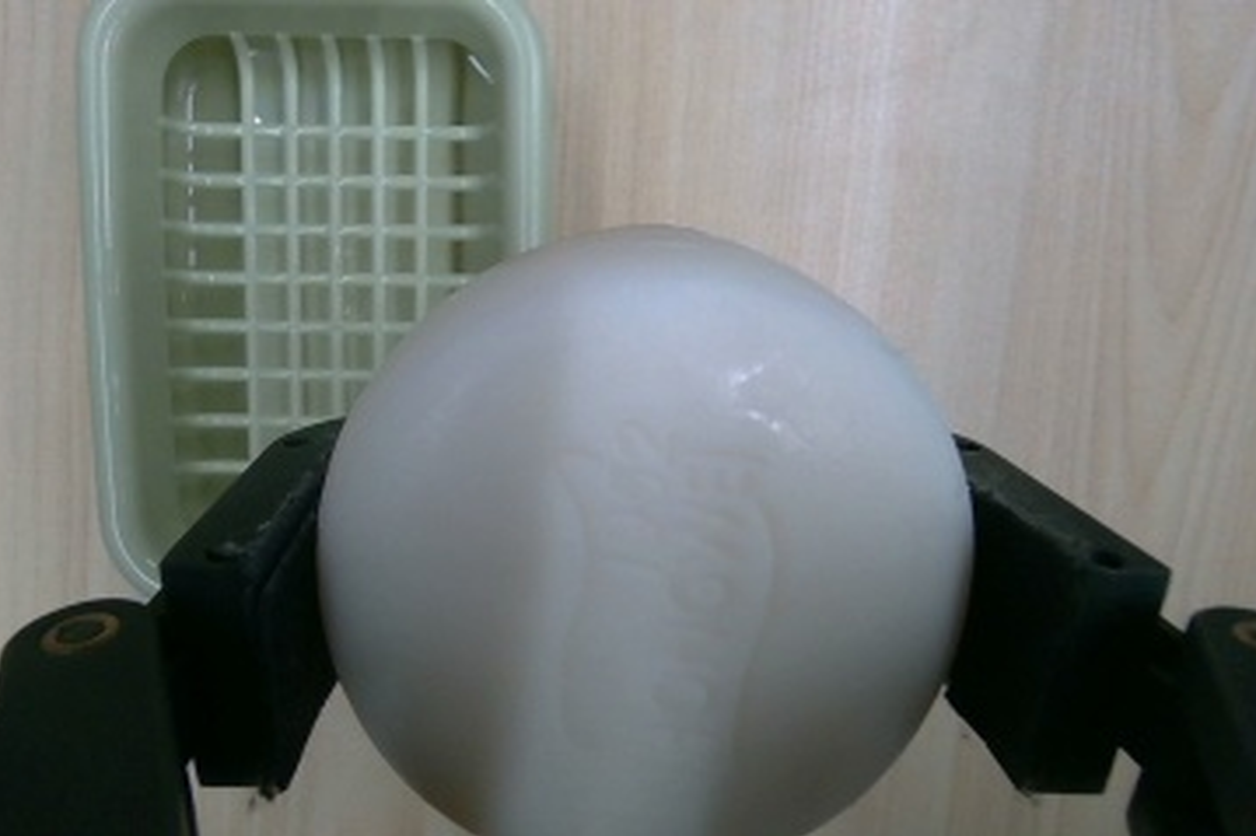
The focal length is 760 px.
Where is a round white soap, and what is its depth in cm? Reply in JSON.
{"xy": [648, 498], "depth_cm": 6.6}
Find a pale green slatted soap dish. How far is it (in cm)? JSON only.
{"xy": [313, 138], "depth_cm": 15.3}
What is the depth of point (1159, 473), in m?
0.18
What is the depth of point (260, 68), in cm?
15.1
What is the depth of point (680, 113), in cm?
16.5
